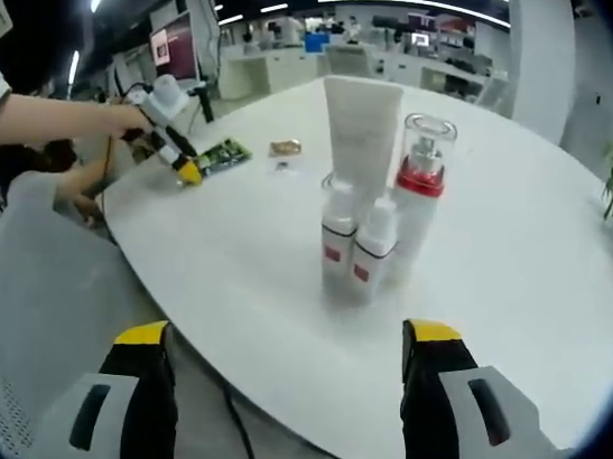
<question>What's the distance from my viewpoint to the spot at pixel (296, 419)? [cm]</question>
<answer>I'd say 15.4 cm.</answer>
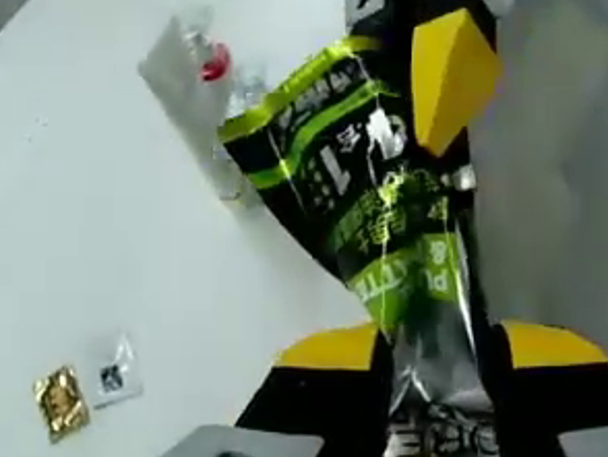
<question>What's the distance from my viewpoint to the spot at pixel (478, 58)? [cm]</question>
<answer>I'd say 12.6 cm.</answer>
